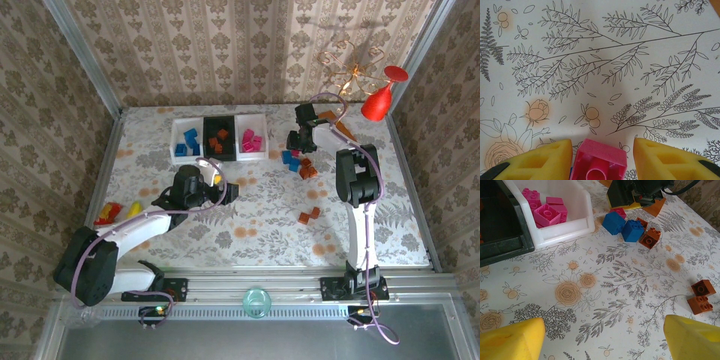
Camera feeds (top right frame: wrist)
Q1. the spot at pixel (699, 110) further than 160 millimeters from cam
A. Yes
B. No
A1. B.

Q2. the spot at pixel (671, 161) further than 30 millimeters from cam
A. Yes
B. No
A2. A.

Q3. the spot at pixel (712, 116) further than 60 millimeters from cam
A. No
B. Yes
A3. B.

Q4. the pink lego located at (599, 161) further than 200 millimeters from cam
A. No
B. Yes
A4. A.

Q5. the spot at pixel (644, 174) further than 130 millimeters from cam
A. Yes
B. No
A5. B.

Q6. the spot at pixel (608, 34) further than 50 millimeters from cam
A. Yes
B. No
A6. A.

